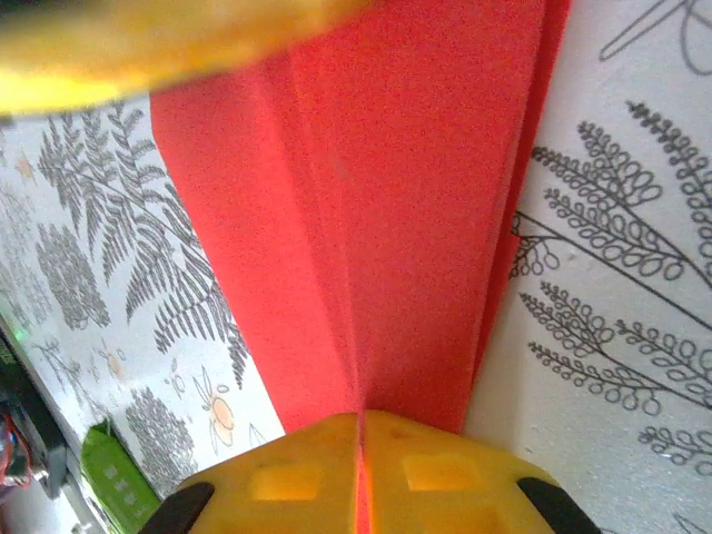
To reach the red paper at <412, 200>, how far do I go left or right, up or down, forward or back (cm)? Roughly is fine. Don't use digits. right by one centimetre, up by five centimetres, back by zero centimetres
